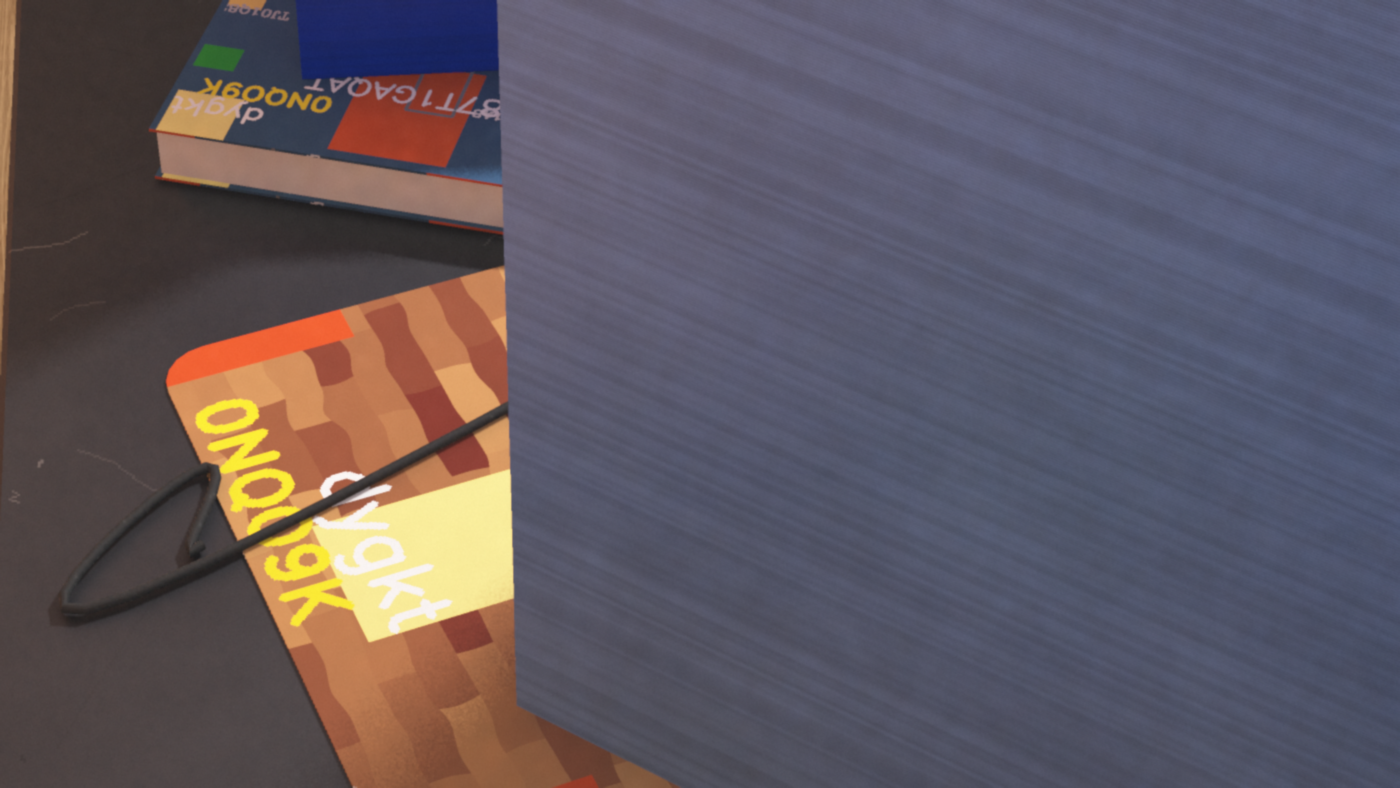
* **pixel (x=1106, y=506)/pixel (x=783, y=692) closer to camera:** Pixel (x=1106, y=506).
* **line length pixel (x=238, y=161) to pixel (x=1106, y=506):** 39 centimeters.
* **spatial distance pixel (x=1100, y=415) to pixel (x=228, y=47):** 43 centimeters.
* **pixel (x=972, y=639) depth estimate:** 67 centimeters.
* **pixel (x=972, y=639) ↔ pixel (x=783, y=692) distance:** 6 centimeters.
